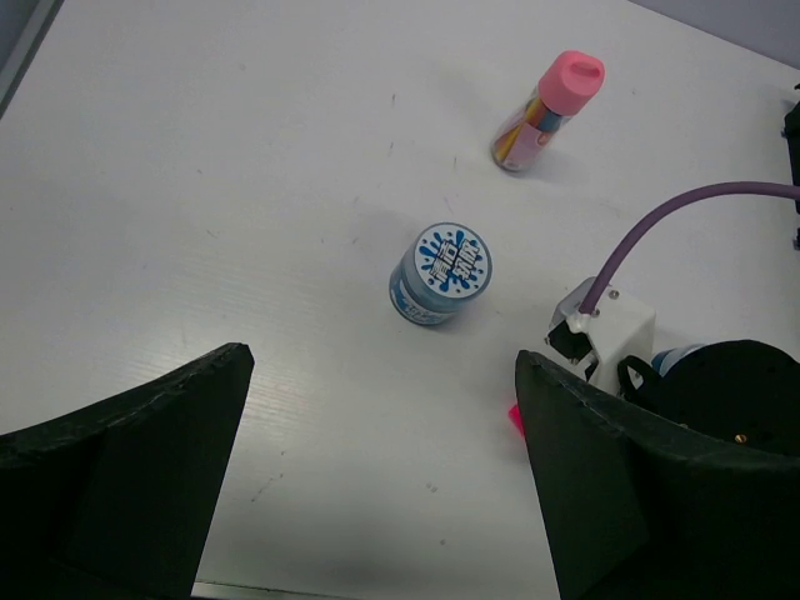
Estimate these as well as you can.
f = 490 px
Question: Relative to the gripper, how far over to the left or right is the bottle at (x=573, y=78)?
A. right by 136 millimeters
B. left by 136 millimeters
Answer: A.

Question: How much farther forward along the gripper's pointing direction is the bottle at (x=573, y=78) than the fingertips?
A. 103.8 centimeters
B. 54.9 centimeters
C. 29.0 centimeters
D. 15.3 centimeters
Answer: C.

